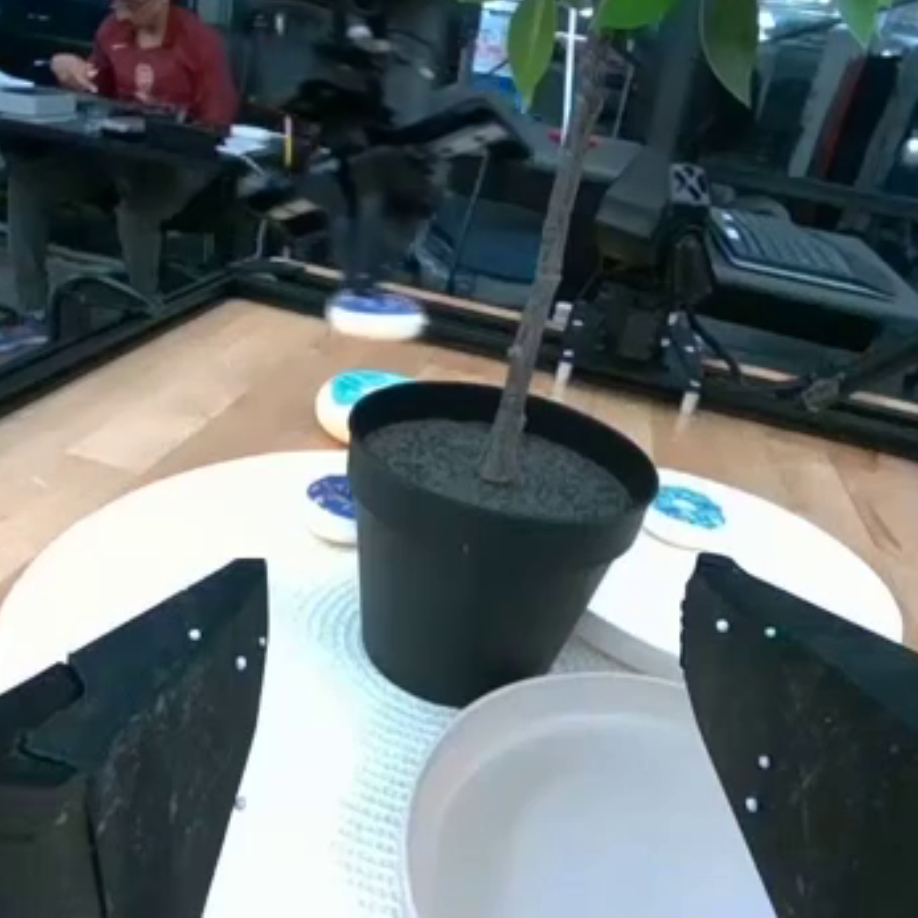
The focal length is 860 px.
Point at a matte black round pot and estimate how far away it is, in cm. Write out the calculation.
Location: (480, 578)
Edge pixels: (358, 543), (630, 543)
Size in pixels = 630 - 358 = 272 px
Real size ~ 10.2 cm
Distance from the camera = focal length * real size / size in pixels = 860 * 10.2 / 272 = 32.2 cm
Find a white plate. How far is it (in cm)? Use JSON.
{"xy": [572, 821], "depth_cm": 29.4}
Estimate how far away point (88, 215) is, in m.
2.21
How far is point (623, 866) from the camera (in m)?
0.28
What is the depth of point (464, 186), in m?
0.50
